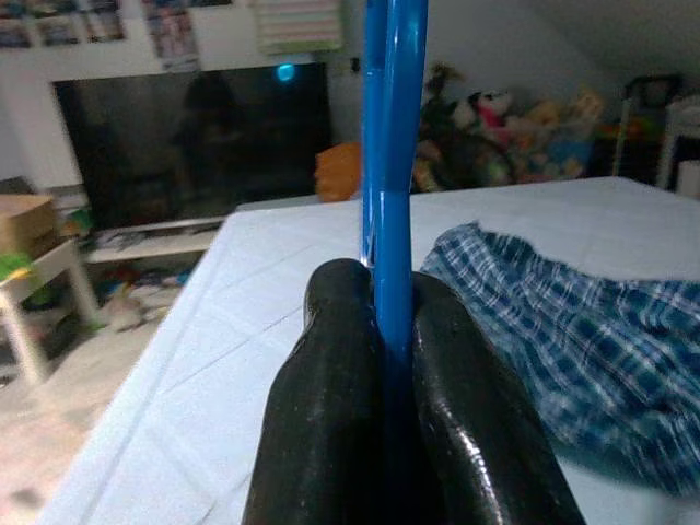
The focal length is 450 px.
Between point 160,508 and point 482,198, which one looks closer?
point 160,508

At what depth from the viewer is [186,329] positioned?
439 mm

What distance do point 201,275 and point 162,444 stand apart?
31.1 centimetres

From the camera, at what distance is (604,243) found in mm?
607

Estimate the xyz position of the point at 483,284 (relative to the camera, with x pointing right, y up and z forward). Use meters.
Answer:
(0.097, -0.019, 0.335)

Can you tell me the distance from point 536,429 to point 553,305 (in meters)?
0.257

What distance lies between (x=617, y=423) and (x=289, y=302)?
0.327 m

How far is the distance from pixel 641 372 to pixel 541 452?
0.708 ft

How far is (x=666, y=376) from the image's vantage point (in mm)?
226

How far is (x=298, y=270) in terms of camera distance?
1.855 feet

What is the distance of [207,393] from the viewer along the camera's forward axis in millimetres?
342

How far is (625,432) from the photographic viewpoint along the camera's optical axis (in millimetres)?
232

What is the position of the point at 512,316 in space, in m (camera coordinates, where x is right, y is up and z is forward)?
(0.106, -0.039, 0.299)

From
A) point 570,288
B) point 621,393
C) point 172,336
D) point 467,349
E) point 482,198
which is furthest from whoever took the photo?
point 482,198

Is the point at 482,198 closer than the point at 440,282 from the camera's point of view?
No

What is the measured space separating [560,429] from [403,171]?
232mm

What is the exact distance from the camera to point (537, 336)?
277 mm

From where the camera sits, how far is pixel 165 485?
26.2 cm

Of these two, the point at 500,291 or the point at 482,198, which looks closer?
the point at 500,291

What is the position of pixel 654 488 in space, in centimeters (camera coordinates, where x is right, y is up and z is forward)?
(16.6, -12.7, 24.6)

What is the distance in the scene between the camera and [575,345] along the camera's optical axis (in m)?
0.258

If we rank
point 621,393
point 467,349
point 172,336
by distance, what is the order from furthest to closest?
1. point 172,336
2. point 621,393
3. point 467,349
